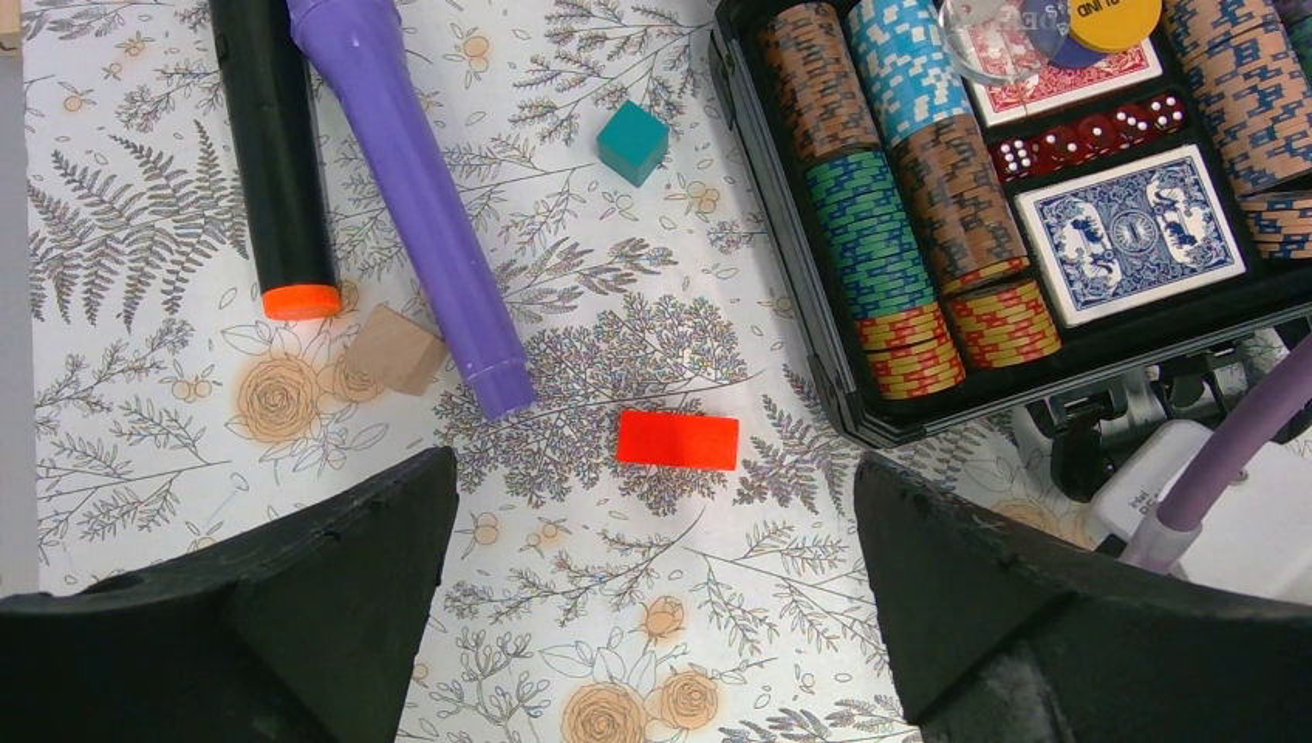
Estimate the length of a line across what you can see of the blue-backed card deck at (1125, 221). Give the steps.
Actual size ≈ 6.6 cm
Edge pixels: (1109, 169), (1150, 302)
Size in pixels = √((1150 − 1109)² + (302 − 169)²) = 139 px
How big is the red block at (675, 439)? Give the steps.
Actual size ≈ 5.4 cm
Edge pixels: (619, 435), (736, 445)
Size in pixels = √((736 − 619)² + (445 − 435)²) = 117 px
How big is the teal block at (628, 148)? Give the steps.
Actual size ≈ 3.0 cm
Edge pixels: (614, 169), (653, 116)
Size in pixels = √((653 − 614)² + (169 − 116)²) = 66 px
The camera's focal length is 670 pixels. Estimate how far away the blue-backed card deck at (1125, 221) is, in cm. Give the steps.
Depth = focal length × actual size / size in pixels = 670 × 6.6 / 139 = 31.8 cm
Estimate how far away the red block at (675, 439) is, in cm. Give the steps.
Depth = focal length × actual size / size in pixels = 670 × 5.4 / 117 = 30.9 cm
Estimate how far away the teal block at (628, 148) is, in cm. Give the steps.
Depth = focal length × actual size / size in pixels = 670 × 3.0 / 66 = 30.5 cm
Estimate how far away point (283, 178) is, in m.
0.304
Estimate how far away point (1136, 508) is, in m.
0.184
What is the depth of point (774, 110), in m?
0.308
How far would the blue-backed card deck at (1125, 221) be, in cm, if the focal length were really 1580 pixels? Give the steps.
Depth = focal length × actual size / size in pixels = 1580 × 6.6 / 139 = 75.0 cm
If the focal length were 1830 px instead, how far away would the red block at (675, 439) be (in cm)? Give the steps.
Depth = focal length × actual size / size in pixels = 1830 × 5.4 / 117 = 84.5 cm
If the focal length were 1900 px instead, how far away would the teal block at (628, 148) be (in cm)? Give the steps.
Depth = focal length × actual size / size in pixels = 1900 × 3.0 / 66 = 86.4 cm
